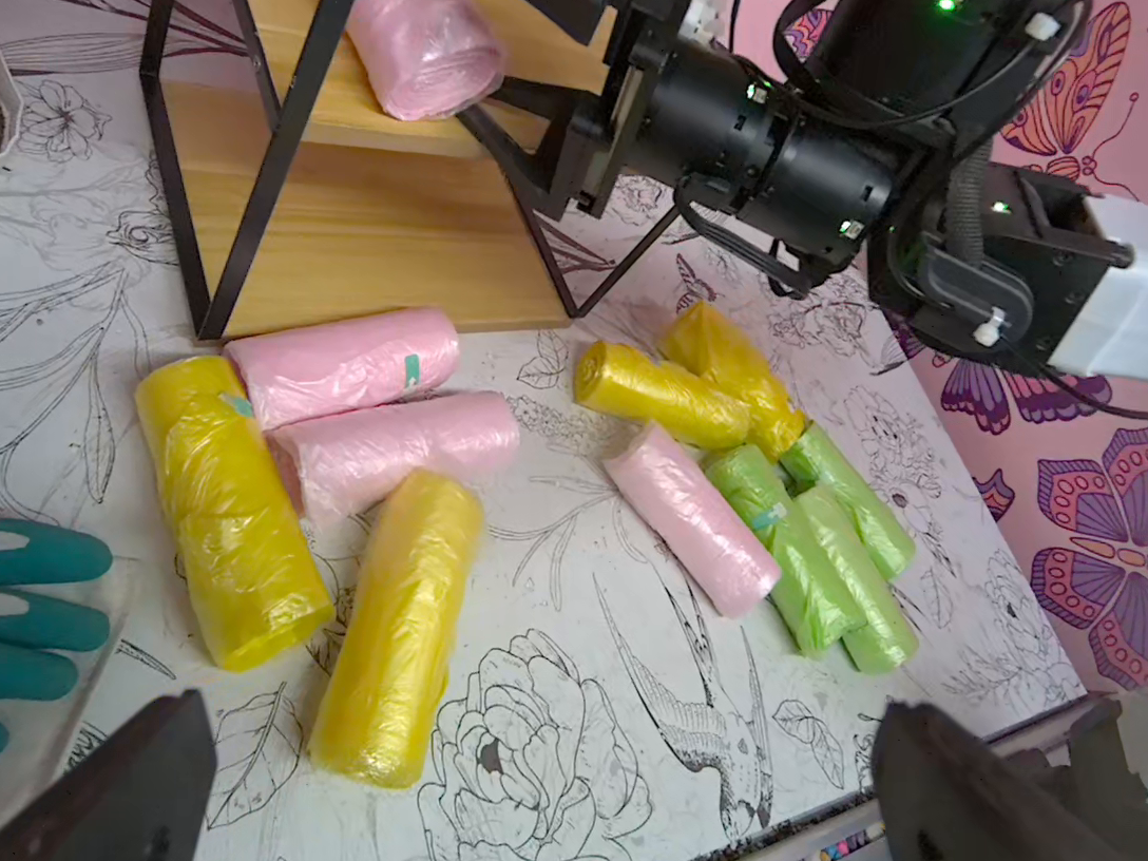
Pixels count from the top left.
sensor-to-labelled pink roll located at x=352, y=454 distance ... 0.373 m
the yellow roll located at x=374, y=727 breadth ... 0.052 m
